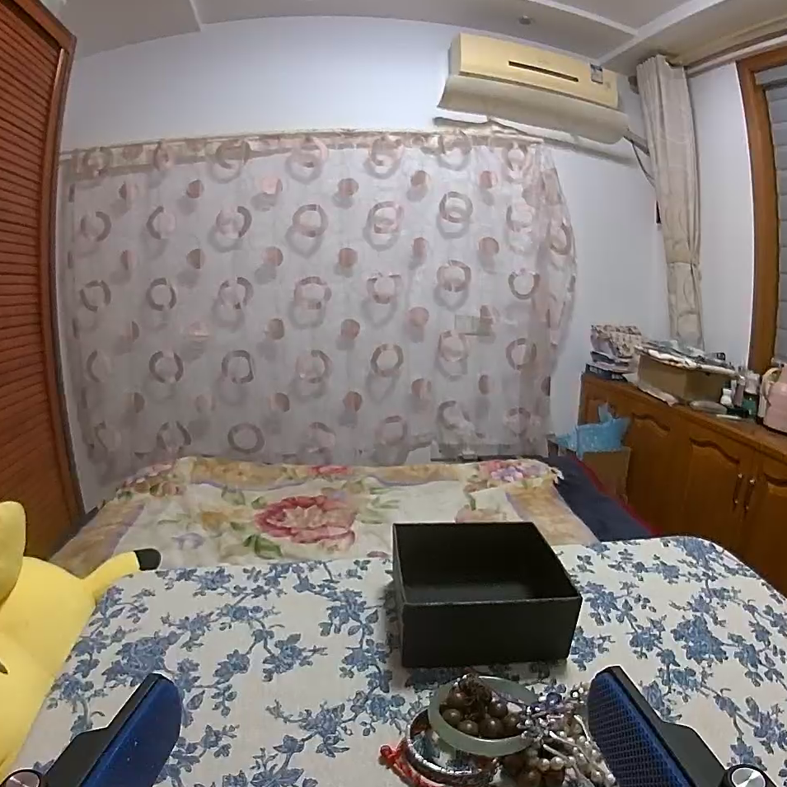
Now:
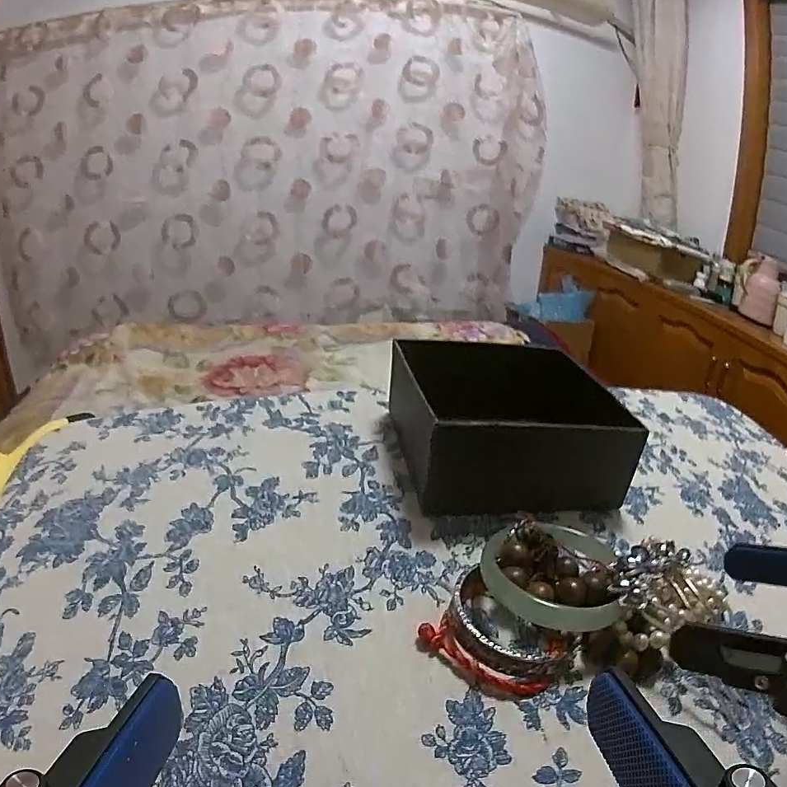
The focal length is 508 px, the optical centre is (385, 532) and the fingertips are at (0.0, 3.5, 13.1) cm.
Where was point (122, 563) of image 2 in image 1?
[182, 689]
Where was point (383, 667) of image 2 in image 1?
[354, 772]
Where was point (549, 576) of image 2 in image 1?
[477, 716]
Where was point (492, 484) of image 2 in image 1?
[455, 645]
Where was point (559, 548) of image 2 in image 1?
[492, 695]
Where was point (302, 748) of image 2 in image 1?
out of view
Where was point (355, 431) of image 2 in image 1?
[364, 597]
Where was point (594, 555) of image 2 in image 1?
[521, 699]
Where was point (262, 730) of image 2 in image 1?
out of view
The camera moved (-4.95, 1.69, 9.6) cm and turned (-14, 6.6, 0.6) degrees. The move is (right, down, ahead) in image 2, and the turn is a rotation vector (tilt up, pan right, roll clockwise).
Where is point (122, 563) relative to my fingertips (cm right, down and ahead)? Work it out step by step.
Same point in image 1: (182, 689)
Lens distortion: too large to triangulate
Depth by eye ≈ 22.9 cm
Right of the camera ≈ -13.1 cm
Down from the camera ≈ 1.5 cm
From the fingertips = (right, down, depth) − fingertips = (-13.1, 1.5, 22.9) − (0.0, 3.5, 13.1) = (-13.1, -2.0, 9.8) cm
Between the fingers? no
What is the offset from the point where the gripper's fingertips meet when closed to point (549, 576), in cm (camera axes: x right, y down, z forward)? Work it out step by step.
Same point in image 1: (477, 716)
Lens distortion: small
Without the rotation = (477, 716) rotated by (14, -6.6, -0.6) degrees = (415, 582)
Parallax in x = 415 − 549 = -134 px
Pixels from centre = 415 − 385 = 30 px
Depth = (focal length × move right − pixels from centre × move ahead) / parallax = (508 × (-4.95) − 30 × 9.6) / (-134) = (-2514.6 − 288) / (-134) = -2802.6 / (-134) = 20.9 cm
Right of the camera ≈ 7.0 cm
Down from the camera ≈ 1.9 cm
From the fingertips = (right, down, depth) − fingertips = (7.0, 1.9, 20.9) − (0.0, 3.5, 13.1) = (7.0, -1.6, 7.8) cm
Between the fingers? no
